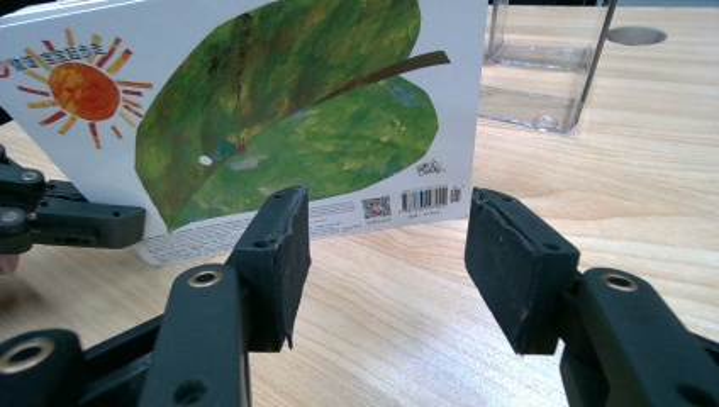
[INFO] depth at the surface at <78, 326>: 183 mm
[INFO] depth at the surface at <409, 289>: 174 mm
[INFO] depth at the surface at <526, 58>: 337 mm
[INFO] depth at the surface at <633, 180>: 206 mm
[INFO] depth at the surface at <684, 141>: 225 mm
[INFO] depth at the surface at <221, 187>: 175 mm
